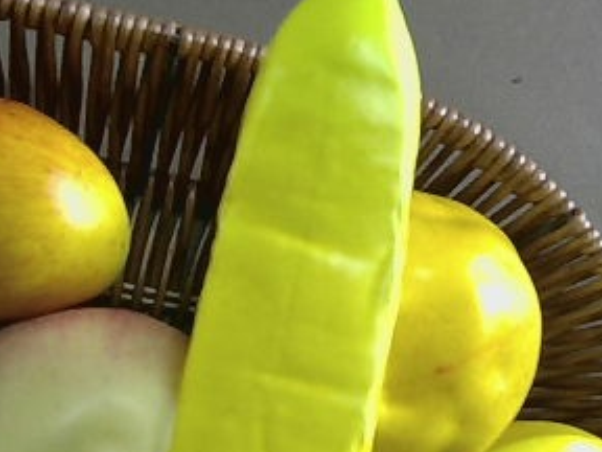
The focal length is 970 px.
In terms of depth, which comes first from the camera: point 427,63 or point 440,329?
point 440,329
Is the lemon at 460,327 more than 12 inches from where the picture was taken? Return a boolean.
false
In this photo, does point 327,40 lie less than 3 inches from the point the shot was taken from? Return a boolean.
false
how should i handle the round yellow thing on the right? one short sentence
grip it gently around its sides and lift it straight up so it doesn't catch on the rim.
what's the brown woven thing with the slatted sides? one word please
basket
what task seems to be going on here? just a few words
picking or placing fruit
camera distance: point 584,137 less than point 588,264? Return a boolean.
false
